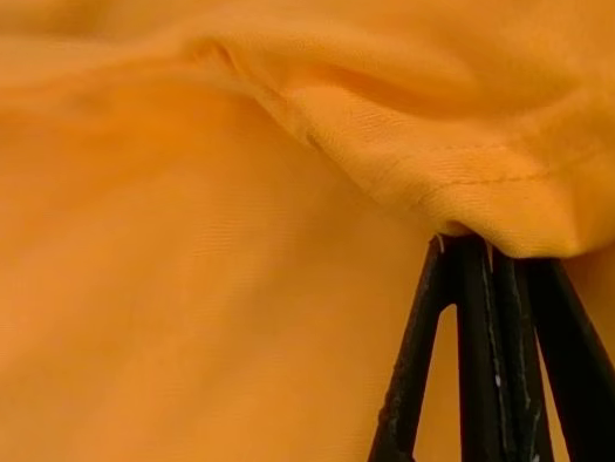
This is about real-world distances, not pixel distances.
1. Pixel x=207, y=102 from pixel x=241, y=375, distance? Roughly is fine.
Roughly 51 mm.
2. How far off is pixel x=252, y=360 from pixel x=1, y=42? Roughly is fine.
Roughly 78 mm.
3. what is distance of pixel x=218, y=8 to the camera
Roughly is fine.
Roughly 135 mm.
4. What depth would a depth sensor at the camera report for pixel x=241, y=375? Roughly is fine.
Roughly 145 mm.
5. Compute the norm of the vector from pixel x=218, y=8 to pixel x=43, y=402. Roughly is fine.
Roughly 84 mm.
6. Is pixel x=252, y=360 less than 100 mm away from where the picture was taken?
No.
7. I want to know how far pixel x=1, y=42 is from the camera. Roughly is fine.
Roughly 157 mm.
